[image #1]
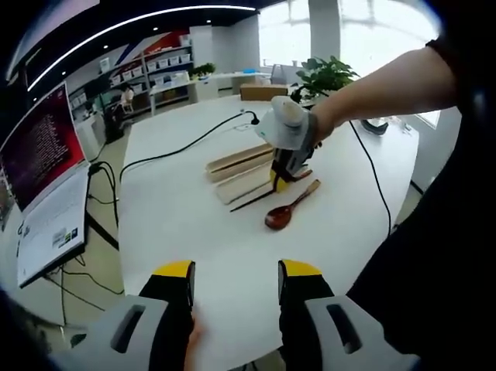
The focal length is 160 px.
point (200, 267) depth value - 237 mm
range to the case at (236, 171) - 396 mm
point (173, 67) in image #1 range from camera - 3709 mm
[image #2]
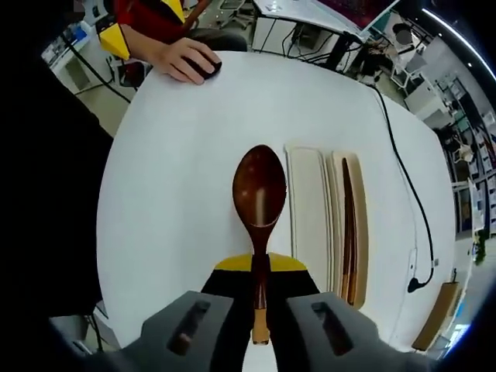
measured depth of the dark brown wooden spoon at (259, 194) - 125 mm
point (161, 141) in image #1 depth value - 582 mm
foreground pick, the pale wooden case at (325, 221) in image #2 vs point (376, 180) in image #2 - the pale wooden case at (325, 221) in image #2
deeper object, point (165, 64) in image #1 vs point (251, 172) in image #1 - point (165, 64) in image #1
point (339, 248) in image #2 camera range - 183 mm
